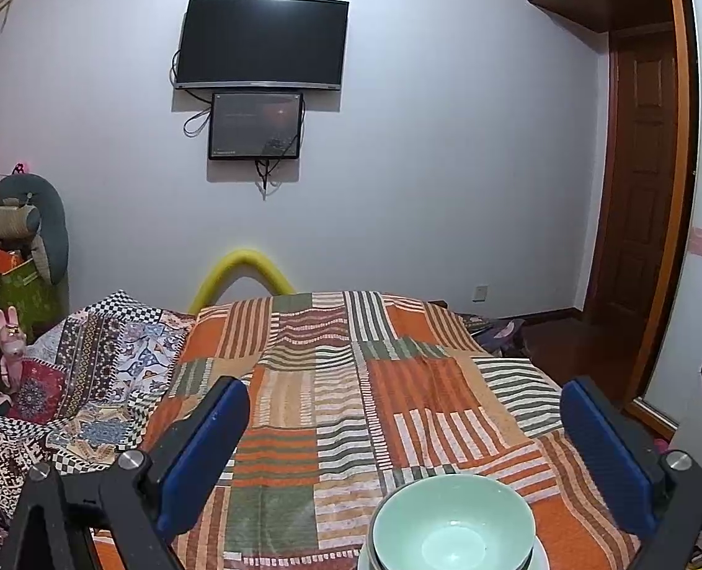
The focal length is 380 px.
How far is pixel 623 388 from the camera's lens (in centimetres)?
153.0

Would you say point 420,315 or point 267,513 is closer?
point 267,513

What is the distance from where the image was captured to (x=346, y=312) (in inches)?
38.28

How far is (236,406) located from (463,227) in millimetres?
1958

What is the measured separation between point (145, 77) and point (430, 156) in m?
1.43

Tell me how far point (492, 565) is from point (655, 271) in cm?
211.4

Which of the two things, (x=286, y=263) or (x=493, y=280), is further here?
(x=493, y=280)

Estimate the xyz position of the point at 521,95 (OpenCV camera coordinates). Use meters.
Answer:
(0.921, -1.060, 1.776)

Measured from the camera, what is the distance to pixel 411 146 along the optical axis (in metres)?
1.73

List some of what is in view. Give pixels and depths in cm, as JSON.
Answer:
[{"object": "bed", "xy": [344, 403], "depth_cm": 58.7}, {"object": "dark television", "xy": [263, 43], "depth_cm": 136.7}, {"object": "smaller screen", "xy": [255, 126], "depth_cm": 147.2}]

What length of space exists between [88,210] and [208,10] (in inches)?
40.49

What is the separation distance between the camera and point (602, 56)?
177.5cm

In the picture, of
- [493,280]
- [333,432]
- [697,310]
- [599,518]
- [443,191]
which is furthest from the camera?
[493,280]

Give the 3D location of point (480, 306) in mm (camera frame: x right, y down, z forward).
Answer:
(747, 128, 2123)

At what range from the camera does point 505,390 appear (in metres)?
0.60

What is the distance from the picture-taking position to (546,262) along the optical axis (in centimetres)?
215.7

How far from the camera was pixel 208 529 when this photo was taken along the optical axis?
359 mm

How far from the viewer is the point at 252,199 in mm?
1637
